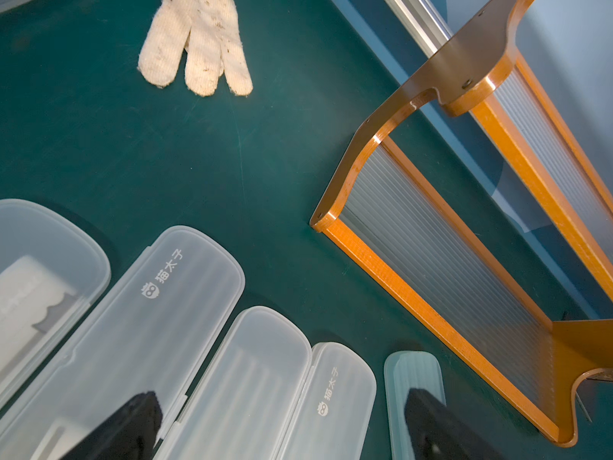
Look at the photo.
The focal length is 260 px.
The distance from the camera to pixel (529, 25) is 39.0 cm.
In this image, the depth of pixel (359, 430) is roughly 21.7 cm.
A string stretched from pixel (410, 386) to pixel (359, 430) would measure 8.0 cm.
The depth of pixel (91, 89) is 19.2 cm.
From where the picture was taken, pixel (12, 89) is about 16.4 cm away.
